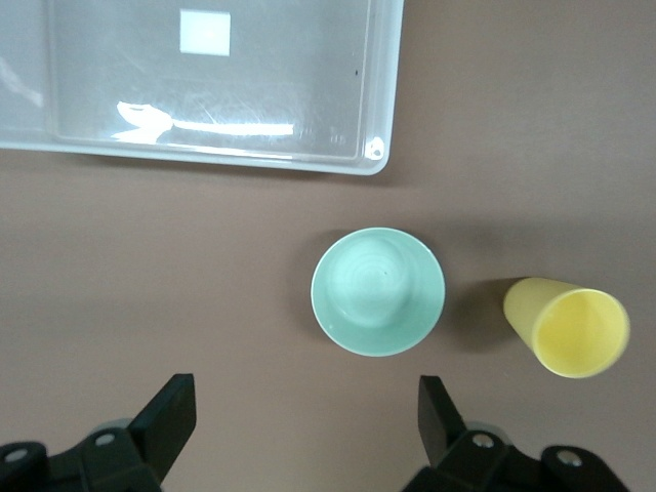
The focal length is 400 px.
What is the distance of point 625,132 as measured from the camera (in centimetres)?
37.4

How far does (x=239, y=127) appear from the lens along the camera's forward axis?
37.3 cm

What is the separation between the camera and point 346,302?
1.319ft

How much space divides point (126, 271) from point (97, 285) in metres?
0.03

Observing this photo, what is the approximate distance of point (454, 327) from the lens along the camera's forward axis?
0.41 m

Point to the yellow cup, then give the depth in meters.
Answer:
(569, 325), 0.371 meters

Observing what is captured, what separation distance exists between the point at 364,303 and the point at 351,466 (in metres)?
0.19

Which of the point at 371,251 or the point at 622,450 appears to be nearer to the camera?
the point at 371,251

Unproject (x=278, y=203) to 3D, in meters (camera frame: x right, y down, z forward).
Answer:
(-0.051, -0.045, 0.385)

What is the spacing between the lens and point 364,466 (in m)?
0.43

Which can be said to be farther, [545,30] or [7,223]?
[7,223]

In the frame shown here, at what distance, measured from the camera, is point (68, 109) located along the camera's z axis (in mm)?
370

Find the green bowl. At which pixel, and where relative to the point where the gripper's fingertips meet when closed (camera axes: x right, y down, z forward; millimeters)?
(376,290), offset (56, -22, 236)

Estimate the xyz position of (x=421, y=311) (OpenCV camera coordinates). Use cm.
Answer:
(8.6, 5.8, 37.9)

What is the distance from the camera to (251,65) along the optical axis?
1.193 ft

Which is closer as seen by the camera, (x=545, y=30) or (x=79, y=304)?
(x=545, y=30)

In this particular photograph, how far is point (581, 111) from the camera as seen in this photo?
1.216 feet

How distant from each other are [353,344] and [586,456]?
28.3 cm

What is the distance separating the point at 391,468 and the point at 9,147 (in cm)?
46.1
